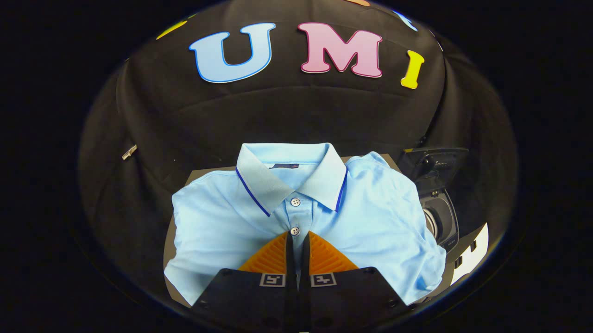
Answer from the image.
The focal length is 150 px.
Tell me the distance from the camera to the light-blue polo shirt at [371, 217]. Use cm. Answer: 15.9 centimetres.
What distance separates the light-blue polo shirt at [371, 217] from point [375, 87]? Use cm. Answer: 69.0 centimetres.
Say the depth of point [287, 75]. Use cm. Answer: 46.5 centimetres.
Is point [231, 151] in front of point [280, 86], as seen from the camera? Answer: No.
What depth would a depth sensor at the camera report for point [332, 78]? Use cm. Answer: 49.5 centimetres.
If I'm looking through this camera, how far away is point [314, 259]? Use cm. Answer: 9.2 centimetres.
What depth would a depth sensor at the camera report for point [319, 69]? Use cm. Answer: 45.9 centimetres.
